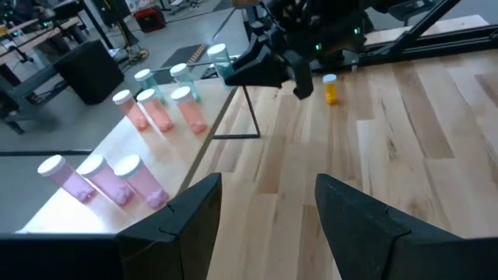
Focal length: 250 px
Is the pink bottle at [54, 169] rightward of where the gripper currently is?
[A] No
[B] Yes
A
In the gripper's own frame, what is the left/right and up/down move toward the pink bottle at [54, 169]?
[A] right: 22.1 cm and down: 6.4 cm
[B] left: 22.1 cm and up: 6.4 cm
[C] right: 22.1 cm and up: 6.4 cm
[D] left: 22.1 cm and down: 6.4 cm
D
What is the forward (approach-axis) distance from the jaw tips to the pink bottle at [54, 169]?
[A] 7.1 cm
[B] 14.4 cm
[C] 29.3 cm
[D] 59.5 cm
B
